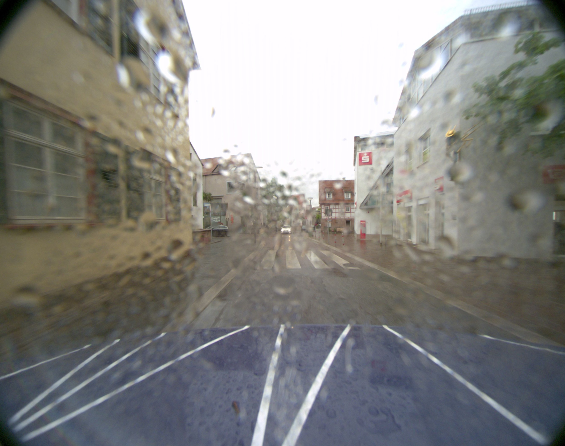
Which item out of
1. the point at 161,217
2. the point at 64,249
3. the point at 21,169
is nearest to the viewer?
the point at 21,169

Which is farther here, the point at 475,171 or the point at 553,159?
the point at 475,171

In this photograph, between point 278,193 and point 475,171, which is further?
point 278,193

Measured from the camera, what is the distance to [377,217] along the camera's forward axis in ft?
62.7

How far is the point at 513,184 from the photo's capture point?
7.33m

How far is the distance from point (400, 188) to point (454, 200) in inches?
266

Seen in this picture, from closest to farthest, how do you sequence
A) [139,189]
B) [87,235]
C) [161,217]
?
[87,235], [139,189], [161,217]

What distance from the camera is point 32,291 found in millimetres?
2523

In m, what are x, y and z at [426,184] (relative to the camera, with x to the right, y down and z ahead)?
(7.58, -2.14, 10.53)

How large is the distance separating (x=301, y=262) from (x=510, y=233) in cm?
792

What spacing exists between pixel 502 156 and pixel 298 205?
71.6m

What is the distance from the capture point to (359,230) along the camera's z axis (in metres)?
19.6

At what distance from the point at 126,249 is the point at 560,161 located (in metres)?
13.6

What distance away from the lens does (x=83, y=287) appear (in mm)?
3139

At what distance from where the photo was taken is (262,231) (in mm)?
34653

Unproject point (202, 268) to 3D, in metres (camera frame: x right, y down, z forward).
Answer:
(-2.94, 1.56, 7.16)

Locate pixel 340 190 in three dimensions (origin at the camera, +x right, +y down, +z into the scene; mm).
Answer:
(11249, -6956, 39536)

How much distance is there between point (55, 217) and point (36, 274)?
857mm

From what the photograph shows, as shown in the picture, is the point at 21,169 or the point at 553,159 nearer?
the point at 21,169

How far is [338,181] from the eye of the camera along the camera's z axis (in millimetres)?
41352

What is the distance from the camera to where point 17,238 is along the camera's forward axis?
2467 millimetres

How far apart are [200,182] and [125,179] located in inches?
1216

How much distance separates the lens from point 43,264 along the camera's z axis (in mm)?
2642
